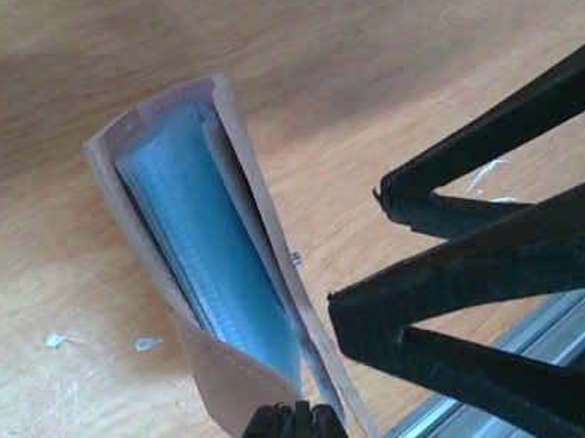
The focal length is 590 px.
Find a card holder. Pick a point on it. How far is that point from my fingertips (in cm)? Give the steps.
Where the fingertips would meet: pixel (294, 437), depth ≈ 9.5 cm
Card holder: pixel (183, 188), depth ≈ 13.0 cm
Forward = object depth - fingertip depth = 13.0 - 9.5 = 3.5 cm
Right of the fingertips ≈ -2.4 cm
Down from the fingertips ≈ -4.3 cm
Total distance = √(forward² + right² + down²) = √(3.5² + (-2.4)² + (-4.3)²) = 6.0 cm
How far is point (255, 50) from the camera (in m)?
0.206
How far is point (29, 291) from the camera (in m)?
0.173
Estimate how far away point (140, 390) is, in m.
0.195
